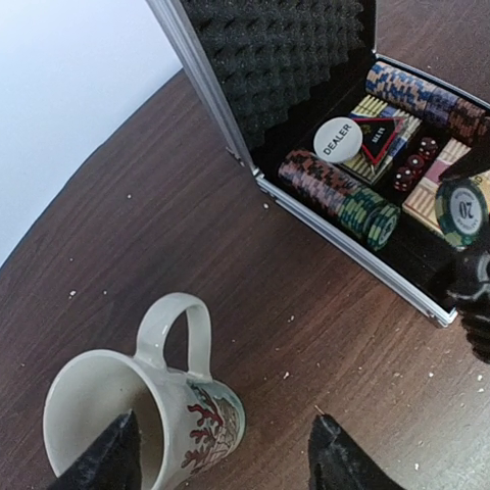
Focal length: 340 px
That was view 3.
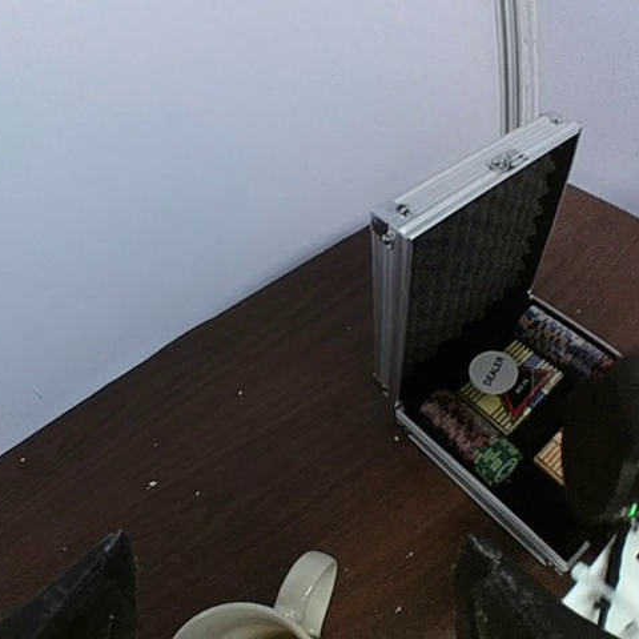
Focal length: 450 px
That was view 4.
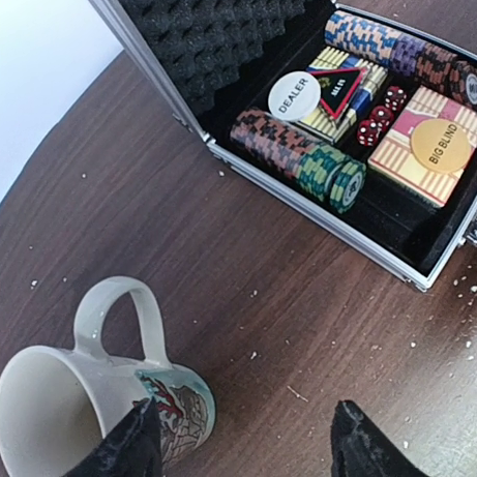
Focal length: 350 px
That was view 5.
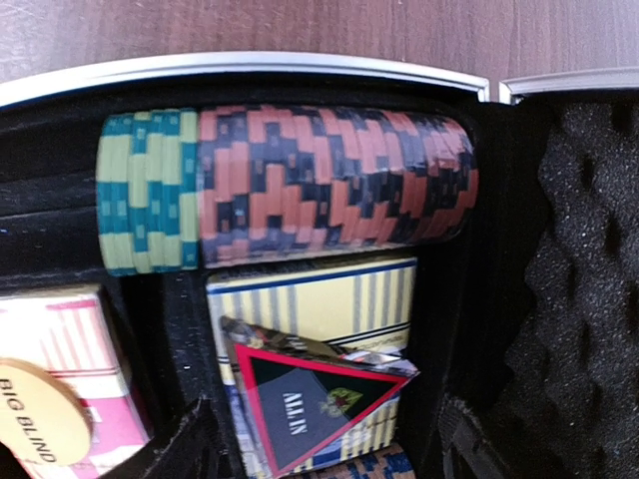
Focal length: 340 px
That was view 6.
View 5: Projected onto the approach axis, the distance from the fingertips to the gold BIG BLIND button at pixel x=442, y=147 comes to 16.7 centimetres.
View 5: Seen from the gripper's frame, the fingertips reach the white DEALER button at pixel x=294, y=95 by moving 4.0 centimetres right, 8.3 centimetres up and 23.0 centimetres forward.
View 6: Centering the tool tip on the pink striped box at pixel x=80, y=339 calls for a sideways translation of 7.2 centimetres left.
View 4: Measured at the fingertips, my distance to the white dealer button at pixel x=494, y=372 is 34.3 centimetres.
